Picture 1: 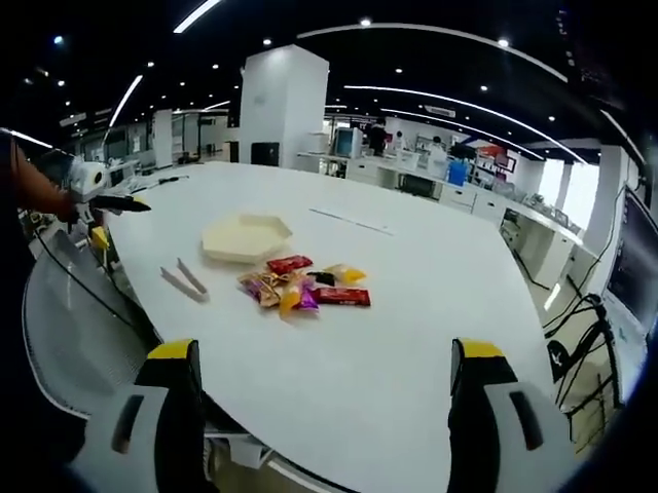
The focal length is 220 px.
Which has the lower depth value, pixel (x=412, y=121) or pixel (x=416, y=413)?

pixel (x=416, y=413)

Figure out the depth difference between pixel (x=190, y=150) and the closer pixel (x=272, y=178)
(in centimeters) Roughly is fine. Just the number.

416

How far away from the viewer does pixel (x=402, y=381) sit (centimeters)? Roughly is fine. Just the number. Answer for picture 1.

23

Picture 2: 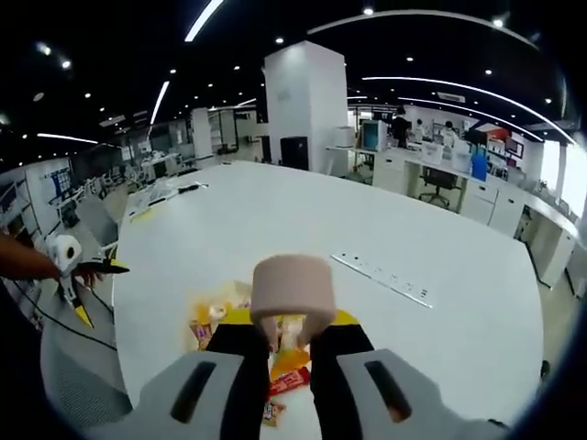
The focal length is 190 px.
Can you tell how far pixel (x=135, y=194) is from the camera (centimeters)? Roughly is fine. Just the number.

121

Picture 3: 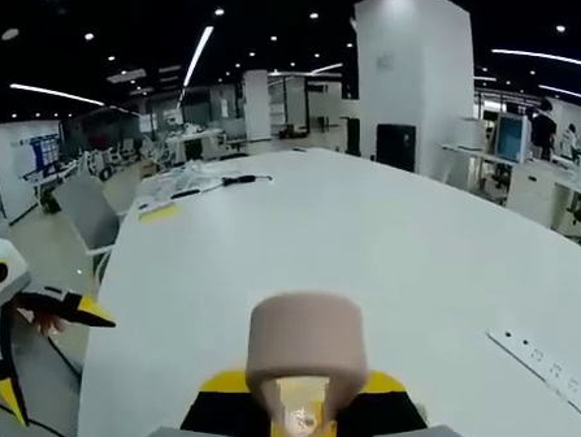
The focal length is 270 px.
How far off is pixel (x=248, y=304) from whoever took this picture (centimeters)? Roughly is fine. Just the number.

43

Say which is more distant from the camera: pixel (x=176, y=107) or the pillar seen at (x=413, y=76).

pixel (x=176, y=107)

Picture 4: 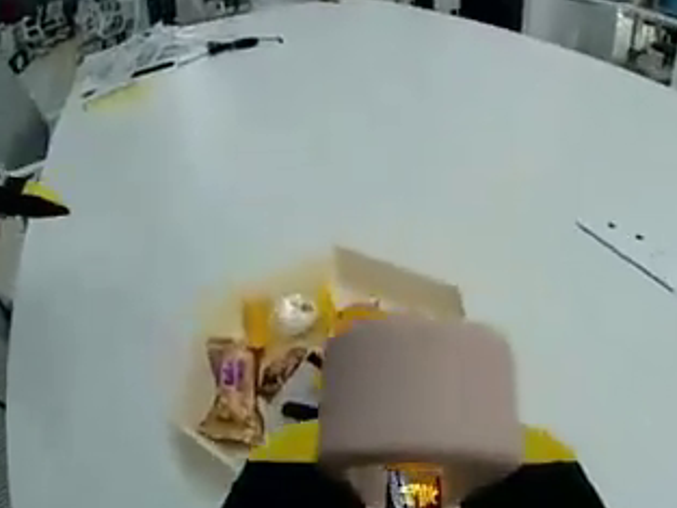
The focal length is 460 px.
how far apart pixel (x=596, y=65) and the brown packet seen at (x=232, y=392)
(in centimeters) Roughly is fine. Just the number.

102

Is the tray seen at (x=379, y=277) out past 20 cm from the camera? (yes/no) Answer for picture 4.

yes

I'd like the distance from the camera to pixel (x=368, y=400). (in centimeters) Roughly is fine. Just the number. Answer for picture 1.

20

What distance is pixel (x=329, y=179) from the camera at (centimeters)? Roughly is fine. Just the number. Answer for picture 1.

123

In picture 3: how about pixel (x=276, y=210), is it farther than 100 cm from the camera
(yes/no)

no

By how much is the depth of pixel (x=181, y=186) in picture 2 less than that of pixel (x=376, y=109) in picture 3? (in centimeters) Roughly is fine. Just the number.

177

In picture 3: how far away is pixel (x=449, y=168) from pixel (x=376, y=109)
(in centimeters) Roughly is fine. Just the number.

109

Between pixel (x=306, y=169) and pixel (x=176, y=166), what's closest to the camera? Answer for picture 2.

pixel (x=306, y=169)

